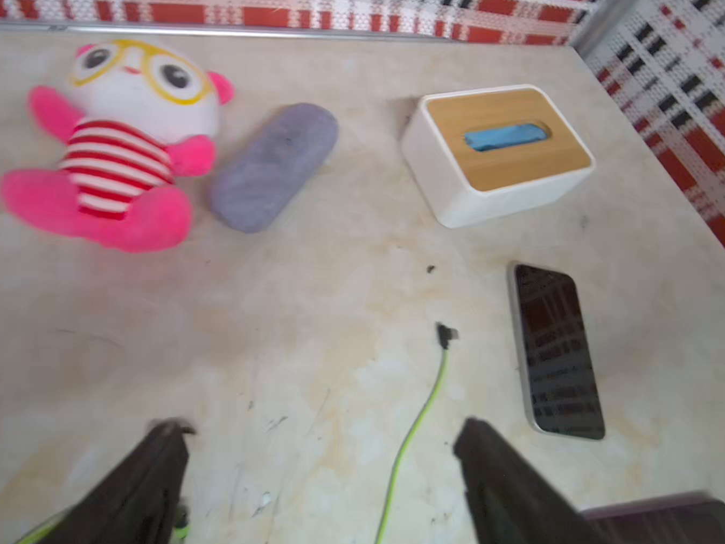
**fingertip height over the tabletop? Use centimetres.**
19.5

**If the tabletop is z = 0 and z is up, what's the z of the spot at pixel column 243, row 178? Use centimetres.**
3.7

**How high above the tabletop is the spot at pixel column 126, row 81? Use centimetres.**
8.5

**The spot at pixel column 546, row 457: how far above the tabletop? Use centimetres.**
0.0

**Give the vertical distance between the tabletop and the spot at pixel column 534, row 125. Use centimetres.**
5.8

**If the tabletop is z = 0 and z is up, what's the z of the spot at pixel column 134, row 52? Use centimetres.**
8.9

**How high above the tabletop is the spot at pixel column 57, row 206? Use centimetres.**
6.8

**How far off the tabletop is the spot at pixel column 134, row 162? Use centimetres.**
7.0

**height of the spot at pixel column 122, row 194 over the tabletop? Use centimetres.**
6.6

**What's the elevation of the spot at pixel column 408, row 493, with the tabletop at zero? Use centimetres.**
0.0

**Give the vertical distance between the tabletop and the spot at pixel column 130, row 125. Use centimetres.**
7.2

